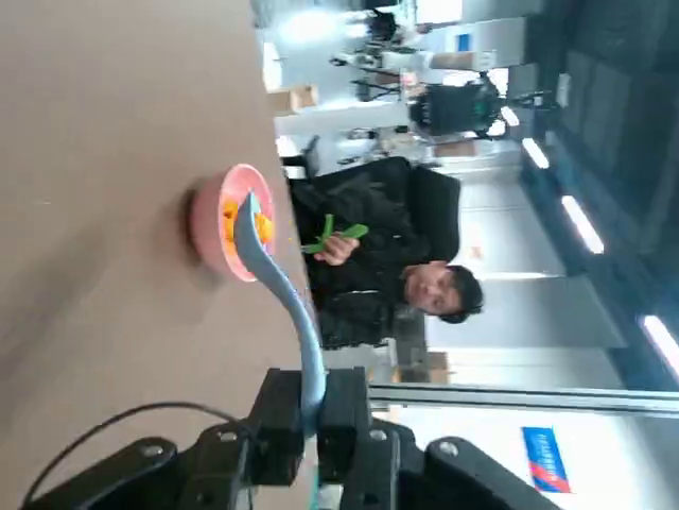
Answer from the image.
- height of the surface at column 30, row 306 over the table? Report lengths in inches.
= 0.0
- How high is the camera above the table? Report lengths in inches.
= 10.2
